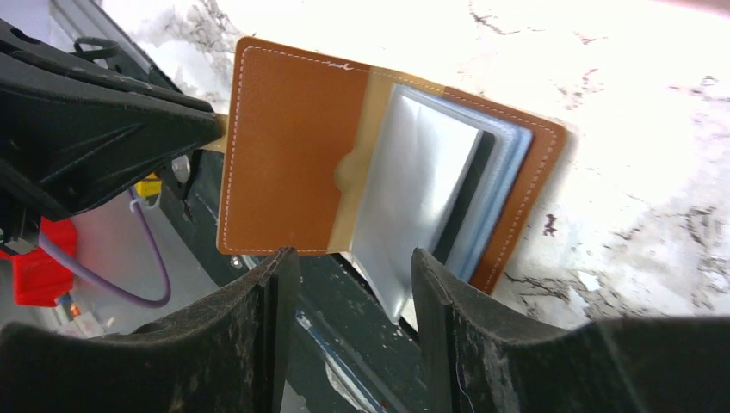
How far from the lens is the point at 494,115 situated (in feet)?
0.495

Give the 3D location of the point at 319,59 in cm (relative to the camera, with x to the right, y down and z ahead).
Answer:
(-2.0, -6.3, 15.9)

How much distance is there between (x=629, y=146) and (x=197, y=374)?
14.9 cm

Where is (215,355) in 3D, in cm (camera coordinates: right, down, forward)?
(-2.8, 2.7, 6.9)

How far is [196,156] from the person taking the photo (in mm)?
317

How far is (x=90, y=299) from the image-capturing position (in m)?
0.625

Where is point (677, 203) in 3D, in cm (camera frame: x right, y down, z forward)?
(10.6, -0.2, 12.6)

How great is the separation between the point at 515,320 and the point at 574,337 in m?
0.041

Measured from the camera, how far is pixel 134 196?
418mm

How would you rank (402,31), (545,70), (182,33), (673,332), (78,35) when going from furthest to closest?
(78,35), (182,33), (402,31), (545,70), (673,332)

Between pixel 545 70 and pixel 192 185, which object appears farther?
pixel 192 185

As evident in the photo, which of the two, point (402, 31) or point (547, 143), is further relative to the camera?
point (402, 31)

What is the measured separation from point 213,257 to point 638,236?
30.6cm

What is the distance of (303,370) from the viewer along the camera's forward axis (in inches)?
10.87

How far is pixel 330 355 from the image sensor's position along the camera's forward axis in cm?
25.5

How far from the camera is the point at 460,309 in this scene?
0.083m

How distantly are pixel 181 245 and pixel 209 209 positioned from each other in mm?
78

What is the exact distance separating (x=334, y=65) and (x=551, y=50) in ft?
0.286

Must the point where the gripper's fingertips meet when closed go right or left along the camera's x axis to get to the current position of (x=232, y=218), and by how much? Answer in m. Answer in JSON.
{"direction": "left", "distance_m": 0.060}

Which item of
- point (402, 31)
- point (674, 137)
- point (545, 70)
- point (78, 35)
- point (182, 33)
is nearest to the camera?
point (674, 137)

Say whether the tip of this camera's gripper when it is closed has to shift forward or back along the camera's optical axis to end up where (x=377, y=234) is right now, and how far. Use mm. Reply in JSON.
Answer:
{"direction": "forward", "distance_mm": 41}

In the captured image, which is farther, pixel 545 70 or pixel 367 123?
pixel 367 123

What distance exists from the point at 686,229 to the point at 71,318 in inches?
35.73

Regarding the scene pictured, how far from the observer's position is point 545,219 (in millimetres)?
154

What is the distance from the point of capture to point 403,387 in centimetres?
22.2

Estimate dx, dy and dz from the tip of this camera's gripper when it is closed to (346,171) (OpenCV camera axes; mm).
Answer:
(-5, -38, 41)

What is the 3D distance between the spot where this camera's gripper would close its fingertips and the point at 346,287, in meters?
0.094
